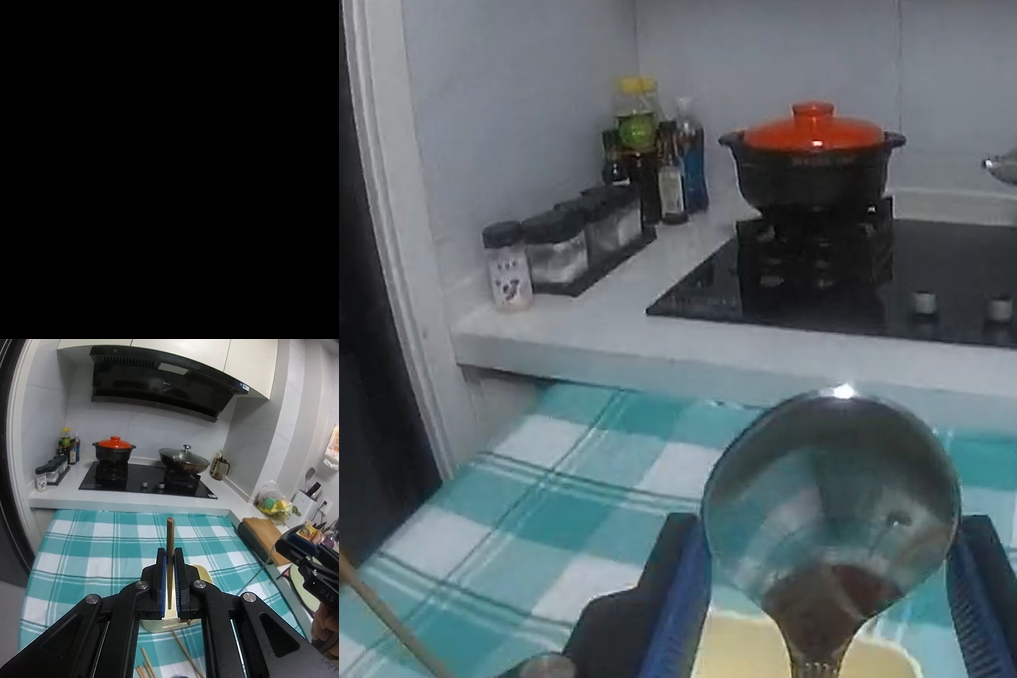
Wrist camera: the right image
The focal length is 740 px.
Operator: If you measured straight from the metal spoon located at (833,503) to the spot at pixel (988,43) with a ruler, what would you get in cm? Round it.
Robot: The distance is about 112cm.
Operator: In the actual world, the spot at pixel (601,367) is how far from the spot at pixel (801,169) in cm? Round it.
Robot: Just about 34cm.
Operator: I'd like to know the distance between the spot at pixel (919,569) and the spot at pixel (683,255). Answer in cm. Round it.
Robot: About 99cm.
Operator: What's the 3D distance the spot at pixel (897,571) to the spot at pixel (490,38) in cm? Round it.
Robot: My estimate is 97cm.
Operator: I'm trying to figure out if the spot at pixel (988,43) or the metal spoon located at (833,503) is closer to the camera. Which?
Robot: The metal spoon located at (833,503) is closer to the camera.
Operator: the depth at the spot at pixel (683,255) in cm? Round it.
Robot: The spot at pixel (683,255) sits about 108cm away.
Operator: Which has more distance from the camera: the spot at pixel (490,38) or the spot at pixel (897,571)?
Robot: I'd go with the spot at pixel (490,38).
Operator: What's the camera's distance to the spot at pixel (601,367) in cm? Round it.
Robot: The spot at pixel (601,367) sits about 84cm away.
